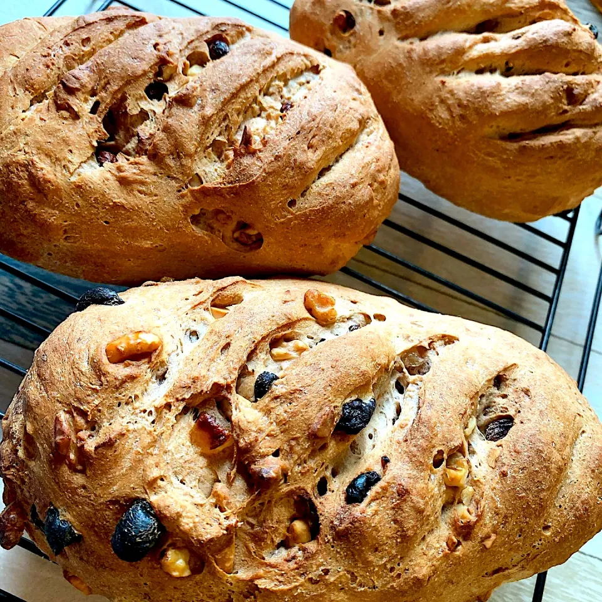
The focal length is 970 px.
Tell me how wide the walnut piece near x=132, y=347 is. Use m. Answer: 0.009 m, roughly.
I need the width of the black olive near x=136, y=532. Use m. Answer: My estimate is 0.013 m.
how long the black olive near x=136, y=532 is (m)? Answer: Somewhere around 0.019 m.
